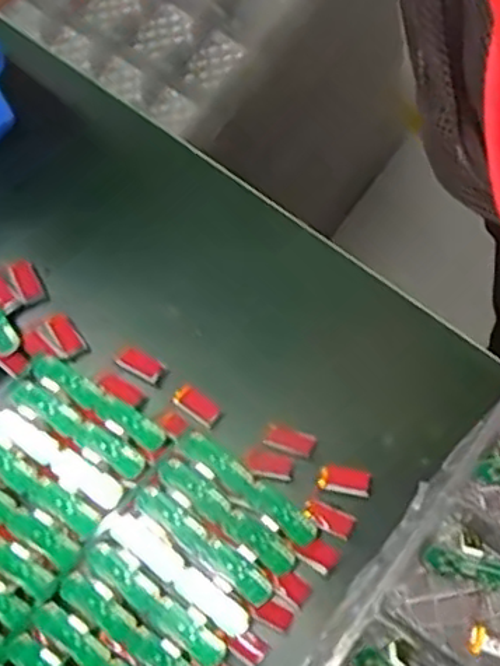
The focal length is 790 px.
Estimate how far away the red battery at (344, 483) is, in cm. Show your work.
Edge pixels: (317, 476), (371, 485)
Actual size ≈ 3.3 cm
Size in pixels = √((371 − 317)² + (485 − 476)²) = 55 px
Distance from the camera = focal length × actual size / size in pixels = 790 × 3.3 / 55 = 47.4 cm
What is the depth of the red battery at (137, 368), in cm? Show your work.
Edge pixels: (118, 352), (163, 377)
Actual size ≈ 3.3 cm
Size in pixels = √((163 − 118)² + (377 − 352)²) = 51 px
Distance from the camera = focal length × actual size / size in pixels = 790 × 3.3 / 51 = 51.1 cm
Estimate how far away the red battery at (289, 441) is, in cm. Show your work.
Edge pixels: (264, 432), (314, 449)
Actual size ≈ 3.3 cm
Size in pixels = √((314 − 264)² + (449 − 432)²) = 53 px
Distance from the camera = focal length × actual size / size in pixels = 790 × 3.3 / 53 = 49.2 cm
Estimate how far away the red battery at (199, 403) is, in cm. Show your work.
Edge pixels: (177, 389), (218, 420)
Actual size ≈ 3.3 cm
Size in pixels = √((218 − 177)² + (420 − 389)²) = 51 px
Distance from the camera = focal length × actual size / size in pixels = 790 × 3.3 / 51 = 51.1 cm
